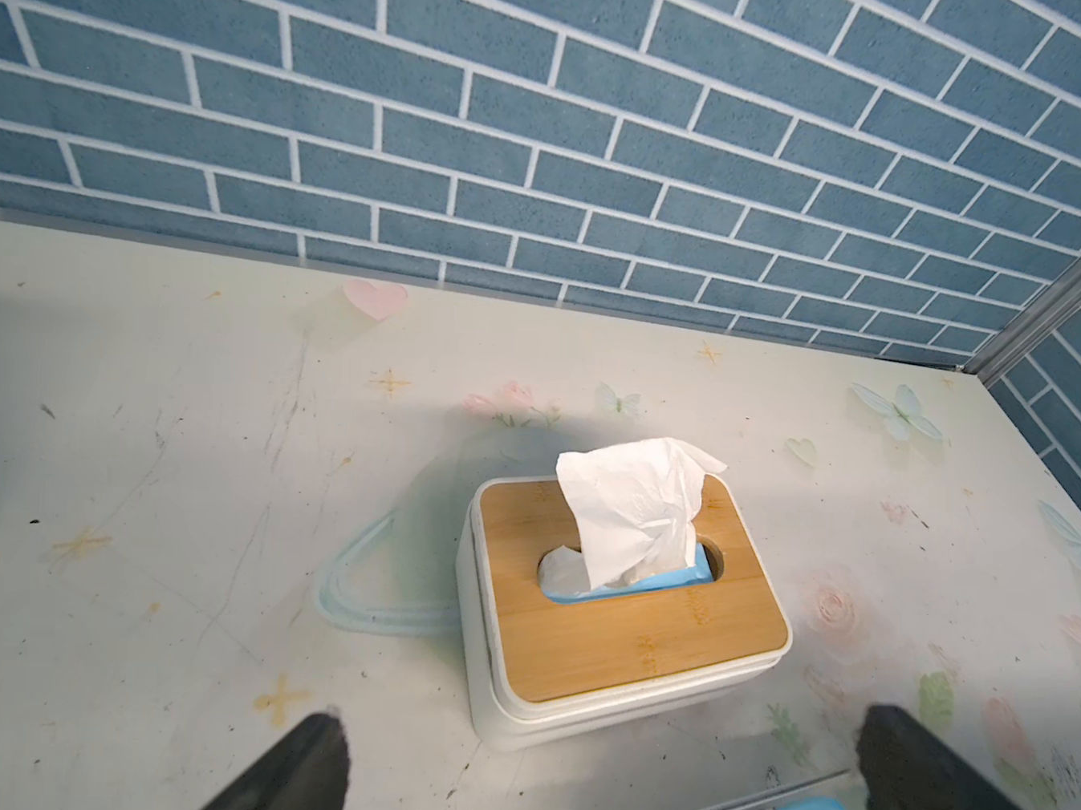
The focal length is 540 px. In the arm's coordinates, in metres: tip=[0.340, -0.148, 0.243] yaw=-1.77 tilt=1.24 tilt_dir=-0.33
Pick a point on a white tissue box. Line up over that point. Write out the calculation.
White tissue box: pixel (569, 670)
Going straight down, the gripper lands: below the image
Gap right in the image: about 0.042 m
Gap up in the image: about 0.065 m
Image right, in the arm's axes = (cos(yaw), sin(yaw)) = (cos(-1.77), sin(-1.77)) = (-0.198, -0.980)
Image up, in the arm's axes = (-sin(yaw), cos(yaw)) = (0.980, -0.198)
Move = gap right * image right + gap up * image up = 0.042 * (-0.198, -0.980) + 0.065 * (0.980, -0.198) = (0.055, -0.054) m
Goal = tip + move = (0.340, -0.148) + (0.055, -0.054) = (0.395, -0.202) m
Distance to move = sqrt(0.055^2 + (-0.054)^2) = 0.077 m
Lined up before the move (within 0.02 m)? 0.077 >= 0.02, so no
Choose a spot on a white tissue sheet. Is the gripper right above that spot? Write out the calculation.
White tissue sheet: pixel (628, 486)
Going straight down, the gripper lands: below the image
Gap right in the image: about 0.045 m
Gap up in the image: about 0.119 m
Image right, in the arm's axes = (cos(yaw), sin(yaw)) = (cos(-1.77), sin(-1.77)) = (-0.198, -0.980)
Image up, in the arm's axes = (-sin(yaw), cos(yaw)) = (0.980, -0.198)
Move = gap right * image right + gap up * image up = 0.045 * (-0.198, -0.980) + 0.119 * (0.980, -0.198) = (0.108, -0.068) m
Goal = tip + move = (0.340, -0.148) + (0.108, -0.068) = (0.448, -0.216) m
Distance to move = sqrt(0.108^2 + (-0.068)^2) = 0.128 m
Lined up (within 0.02 m)? 0.128 >= 0.02, so no
